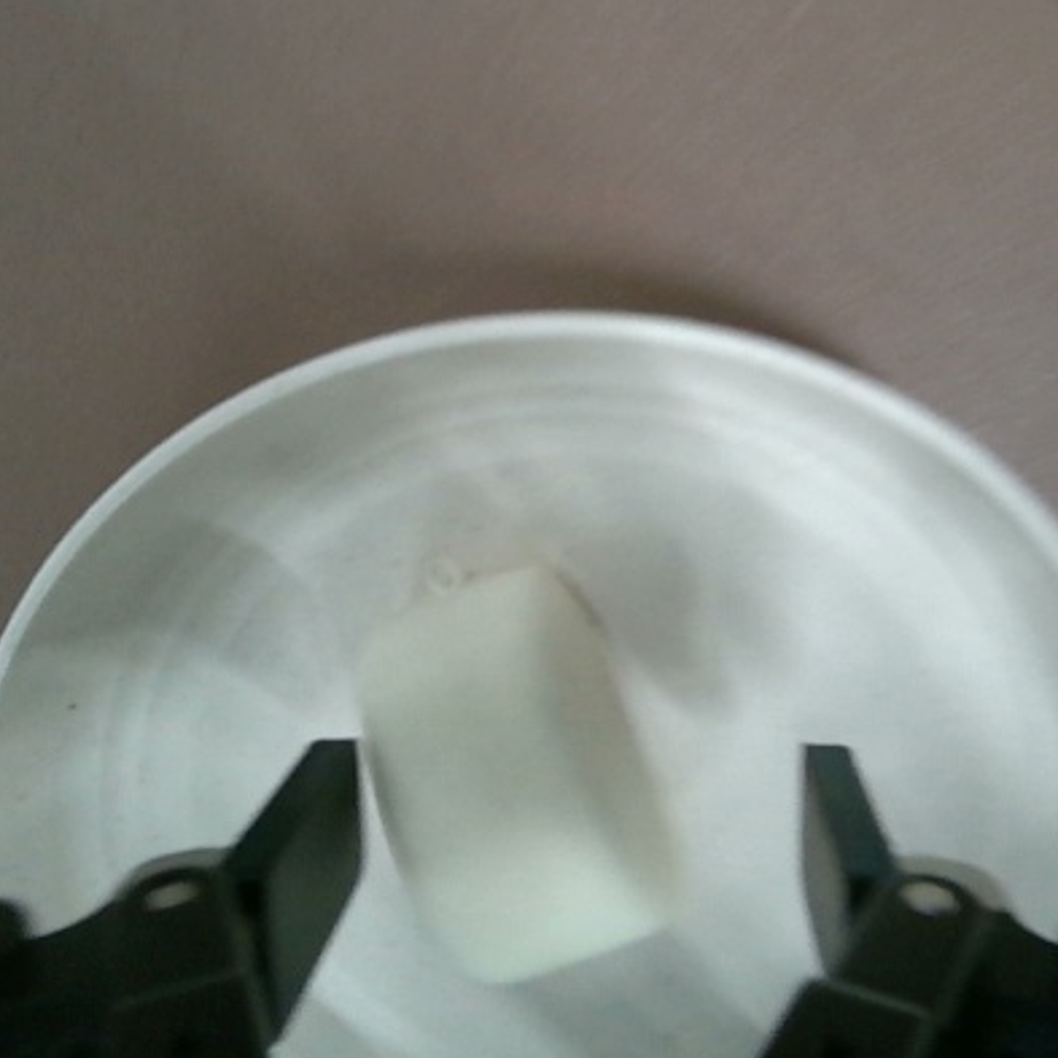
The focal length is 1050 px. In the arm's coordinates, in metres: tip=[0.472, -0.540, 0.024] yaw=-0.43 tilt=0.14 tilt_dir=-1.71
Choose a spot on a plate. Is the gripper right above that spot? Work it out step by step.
Plate: at (806, 563)
Where the gripper would land: (578, 828)
Offset right in the image ≈ 0.041 m
Offset up in the image ≈ 0.034 m
Image right, in the arm's axes = (cos(yaw), sin(yaw)) = (cos(-0.43), sin(-0.43)) = (0.909, -0.417)
Image up, in the arm's axes = (-sin(yaw), cos(yaw)) = (0.417, 0.909)
Move = offset right * image right + offset up * image up = 0.041 * (0.909, -0.417) + 0.034 * (0.417, 0.909) = (0.051, 0.014) m
Goal = tip + move = (0.472, -0.540) + (0.051, 0.014) = (0.523, -0.526) m
Length of the move = sqrt(0.051^2 + 0.014^2) = 0.053 m
Lined up (within 0.02 m)? 0.053 >= 0.02, so no
